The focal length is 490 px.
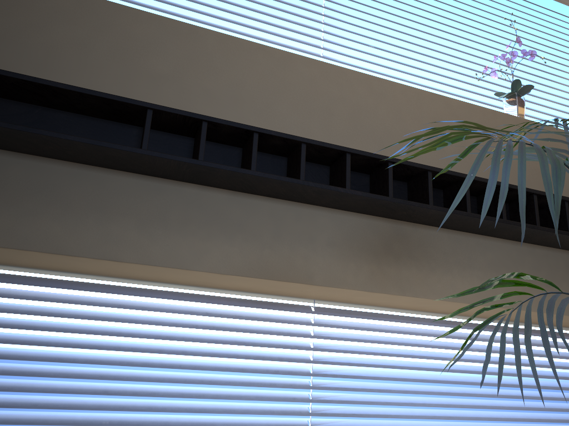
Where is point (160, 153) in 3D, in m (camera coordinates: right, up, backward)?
(-0.46, 0.27, -1.83)

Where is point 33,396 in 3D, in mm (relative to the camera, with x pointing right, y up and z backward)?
(-1012, -688, -1987)

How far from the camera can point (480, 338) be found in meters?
2.80

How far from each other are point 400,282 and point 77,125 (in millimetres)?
1545

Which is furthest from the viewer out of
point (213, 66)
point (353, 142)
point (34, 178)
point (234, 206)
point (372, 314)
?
point (372, 314)

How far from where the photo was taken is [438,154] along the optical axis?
8.48 ft

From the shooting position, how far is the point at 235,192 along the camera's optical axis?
2120 mm

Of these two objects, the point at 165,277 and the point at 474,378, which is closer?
the point at 165,277

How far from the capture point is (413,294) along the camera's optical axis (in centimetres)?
230

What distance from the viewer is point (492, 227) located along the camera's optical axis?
2.42 meters

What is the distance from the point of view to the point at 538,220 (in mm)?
2443

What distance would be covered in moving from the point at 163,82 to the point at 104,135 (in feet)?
1.22

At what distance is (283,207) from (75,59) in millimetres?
1055

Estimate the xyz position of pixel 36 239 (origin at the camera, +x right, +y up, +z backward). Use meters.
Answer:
(-0.90, -0.05, -1.79)

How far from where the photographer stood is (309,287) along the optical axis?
2.20 meters

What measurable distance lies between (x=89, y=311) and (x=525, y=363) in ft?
7.90

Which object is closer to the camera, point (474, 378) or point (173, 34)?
point (173, 34)

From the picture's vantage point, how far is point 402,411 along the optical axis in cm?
253

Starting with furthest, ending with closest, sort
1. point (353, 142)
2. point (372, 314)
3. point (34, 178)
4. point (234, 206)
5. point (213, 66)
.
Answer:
point (372, 314)
point (353, 142)
point (213, 66)
point (234, 206)
point (34, 178)

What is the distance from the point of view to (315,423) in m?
2.34

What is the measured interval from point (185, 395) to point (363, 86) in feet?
5.67

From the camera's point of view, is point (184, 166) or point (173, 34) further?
point (173, 34)

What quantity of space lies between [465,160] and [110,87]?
5.94ft
